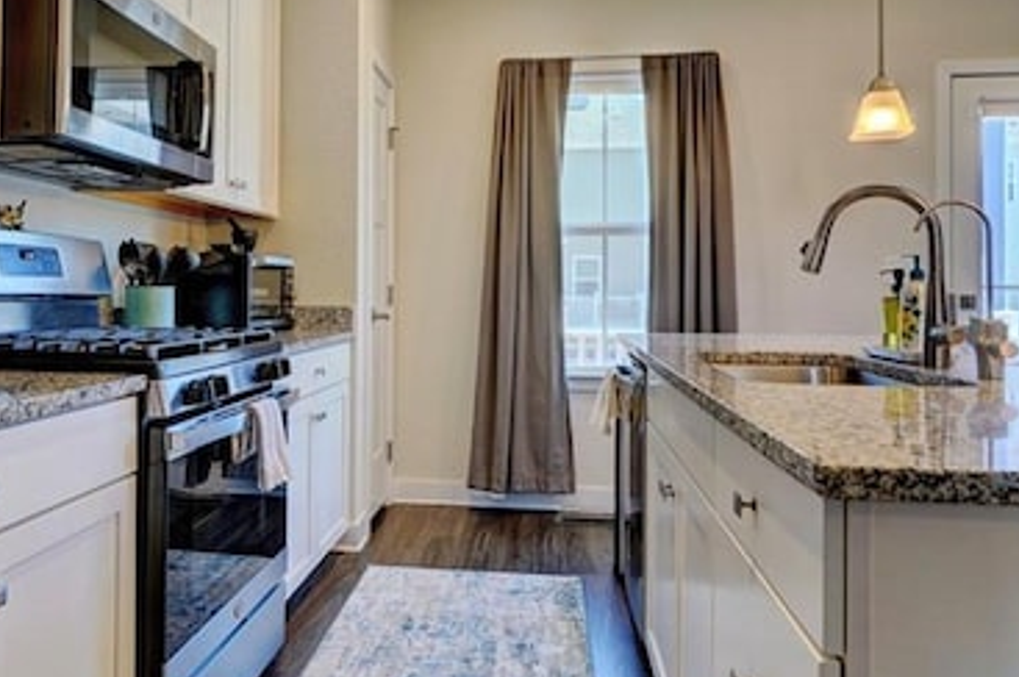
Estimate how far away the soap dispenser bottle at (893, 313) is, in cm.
204.5
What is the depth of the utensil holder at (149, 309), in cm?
246.5
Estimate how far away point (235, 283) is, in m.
2.662
